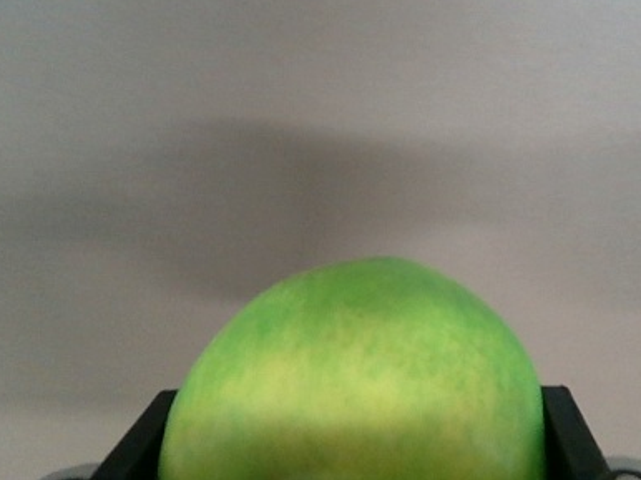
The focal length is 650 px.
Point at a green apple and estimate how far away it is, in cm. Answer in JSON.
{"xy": [357, 424], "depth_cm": 10.9}
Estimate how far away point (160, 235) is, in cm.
27.3
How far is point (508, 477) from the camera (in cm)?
11.4
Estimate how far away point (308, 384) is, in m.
0.112
